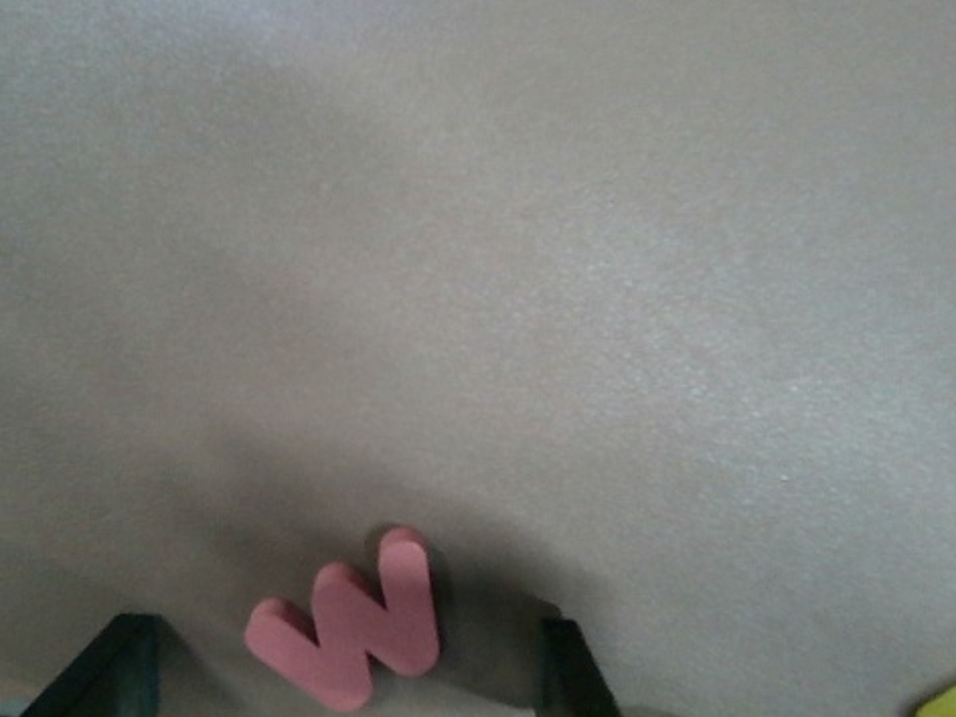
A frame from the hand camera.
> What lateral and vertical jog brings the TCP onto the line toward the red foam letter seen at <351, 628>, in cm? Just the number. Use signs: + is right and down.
+0.2, -1.7
